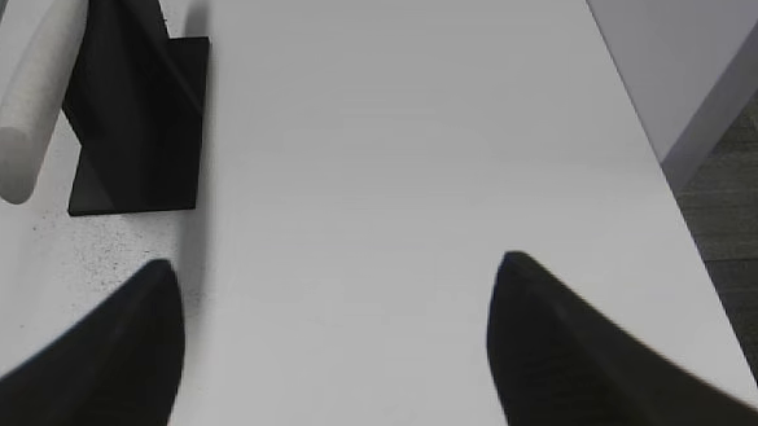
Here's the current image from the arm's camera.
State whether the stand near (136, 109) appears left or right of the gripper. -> left
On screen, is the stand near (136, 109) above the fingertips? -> yes
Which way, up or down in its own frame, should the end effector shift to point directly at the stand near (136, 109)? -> down
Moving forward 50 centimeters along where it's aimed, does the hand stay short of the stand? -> no
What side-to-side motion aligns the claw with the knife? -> 11.9 centimeters left
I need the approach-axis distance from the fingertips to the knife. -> approx. 15.7 centimeters
